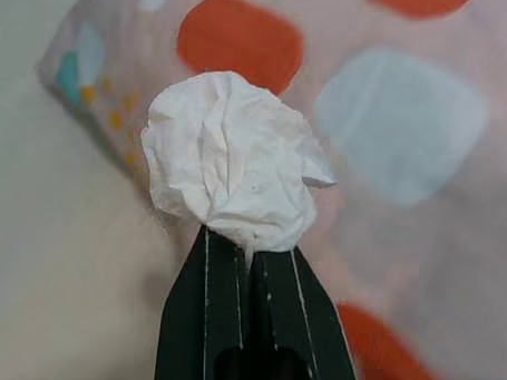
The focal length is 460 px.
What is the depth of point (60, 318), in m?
0.284
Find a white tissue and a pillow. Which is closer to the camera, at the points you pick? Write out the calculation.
White tissue: pixel (233, 156), depth ≈ 9.8 cm
Pillow: pixel (389, 0), depth ≈ 18.0 cm
Depths: 9.8 < 18.0
Answer: white tissue
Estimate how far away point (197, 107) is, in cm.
10.9
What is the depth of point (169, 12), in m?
0.248
